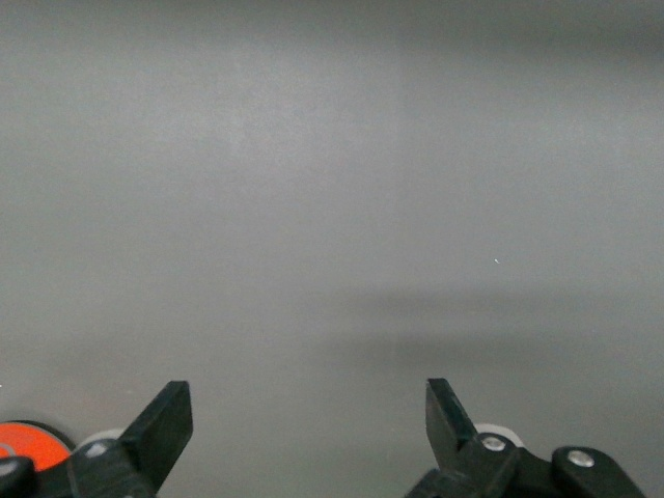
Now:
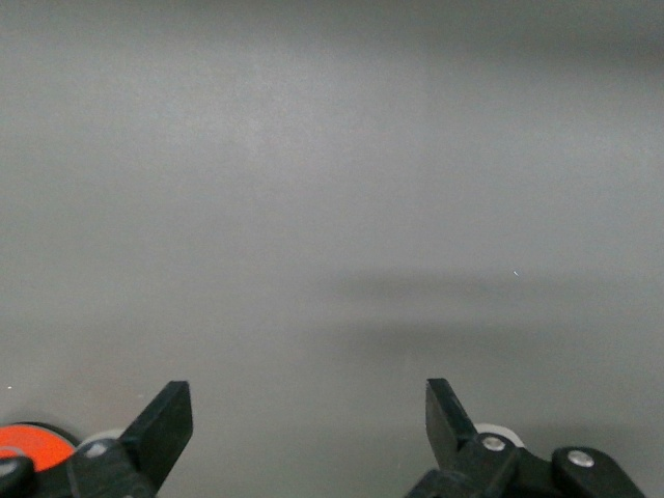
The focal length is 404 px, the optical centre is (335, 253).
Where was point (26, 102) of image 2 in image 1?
[14, 104]
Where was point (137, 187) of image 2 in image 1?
[123, 184]
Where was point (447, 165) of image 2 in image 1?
[425, 155]
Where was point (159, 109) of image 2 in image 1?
[143, 108]
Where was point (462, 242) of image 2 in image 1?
[442, 230]
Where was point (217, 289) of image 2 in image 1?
[203, 283]
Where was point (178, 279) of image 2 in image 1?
[166, 274]
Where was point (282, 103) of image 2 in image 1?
[263, 99]
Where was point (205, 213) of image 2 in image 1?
[191, 208]
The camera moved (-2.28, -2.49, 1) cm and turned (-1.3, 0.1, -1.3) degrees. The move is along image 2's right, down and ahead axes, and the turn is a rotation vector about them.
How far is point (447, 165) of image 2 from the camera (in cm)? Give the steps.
In image 1: (425, 155)
Lens distortion: small
Corrected for the turn = (425, 155) rotated by (1.3, -0.1, 1.3) degrees = (427, 147)
Disparity in x = 427 - 447 = -20 px
Pixels from centre = 427 - 335 = 92 px
Depth = (focal length · move right - pixels from centre · move ahead) / disparity = (404 · (-2.28) - 92 · 1) / (-20) = (-921.12 - 92) / (-20) = -1013.12 / (-20) = 50.7 cm
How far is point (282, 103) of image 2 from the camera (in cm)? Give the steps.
In image 1: (263, 99)
Lens distortion: small
Corrected for the turn = (263, 99) rotated by (1.3, -0.1, 1.3) degrees = (265, 87)
Disparity in x = 265 - 282 = -17 px
Pixels from centre = 265 - 335 = -70 px
Depth = (focal length · move right - pixels from centre · move ahead) / disparity = (404 · (-2.28) - (-70) · 1) / (-17) = (-921.12 - (-70)) / (-17) = -851.12 / (-17) = 50.1 cm
